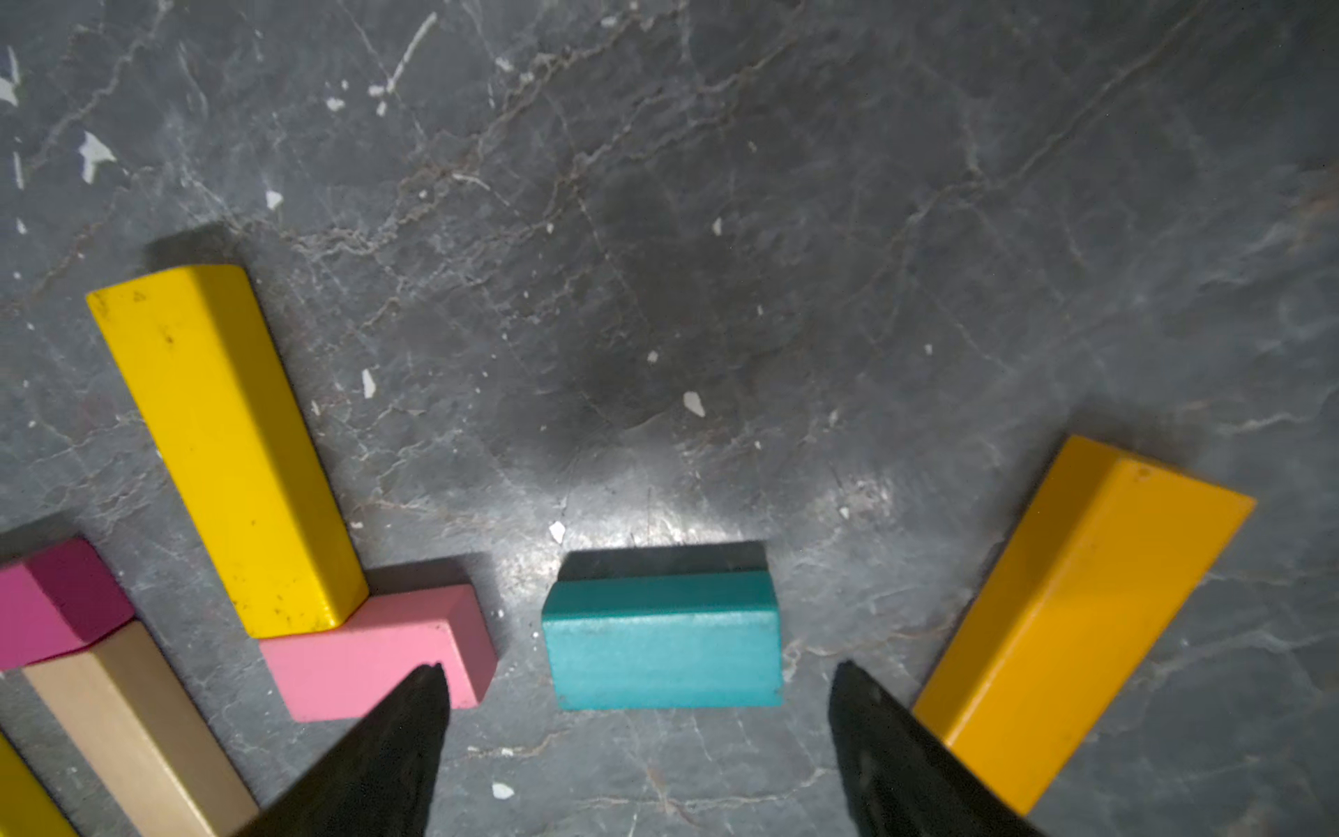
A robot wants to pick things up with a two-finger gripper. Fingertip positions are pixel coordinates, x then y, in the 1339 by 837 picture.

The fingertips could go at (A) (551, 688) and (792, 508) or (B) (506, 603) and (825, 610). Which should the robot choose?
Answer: B

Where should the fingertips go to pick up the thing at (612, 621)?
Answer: [[644, 509], [680, 728]]

